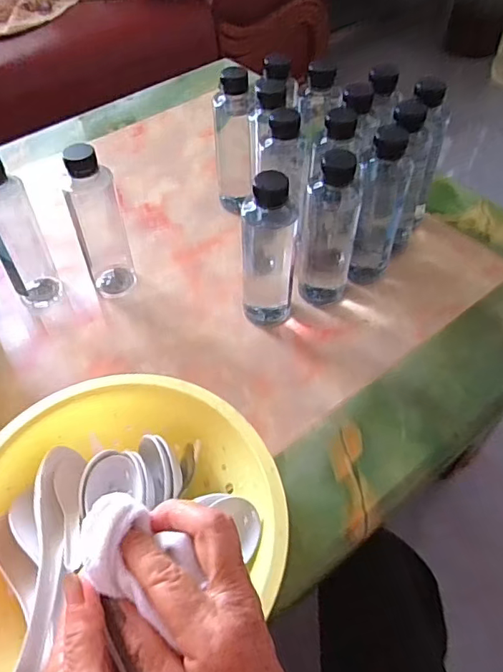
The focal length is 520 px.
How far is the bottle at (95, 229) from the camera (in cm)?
56.7
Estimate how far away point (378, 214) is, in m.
0.526
